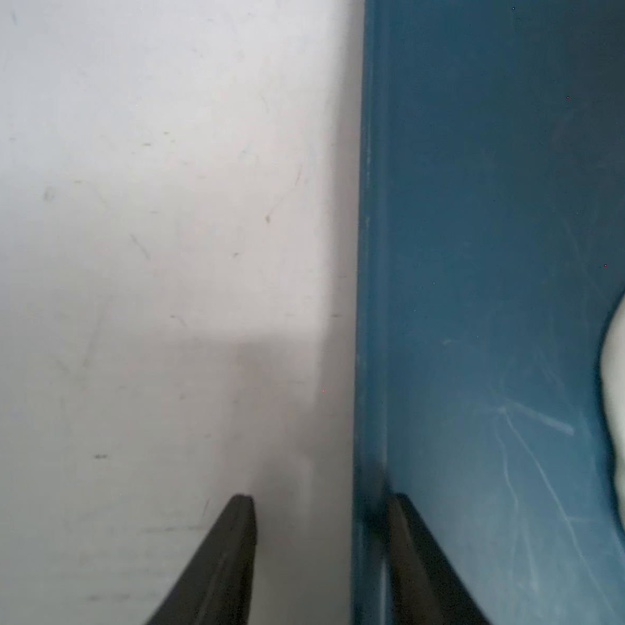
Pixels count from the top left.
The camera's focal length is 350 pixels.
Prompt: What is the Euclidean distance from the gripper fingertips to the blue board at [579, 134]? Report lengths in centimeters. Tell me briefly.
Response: The gap is 12.7 centimetres.

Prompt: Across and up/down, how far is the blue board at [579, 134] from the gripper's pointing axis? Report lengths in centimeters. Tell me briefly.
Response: You'd move 7.8 centimetres right and 8.3 centimetres up.

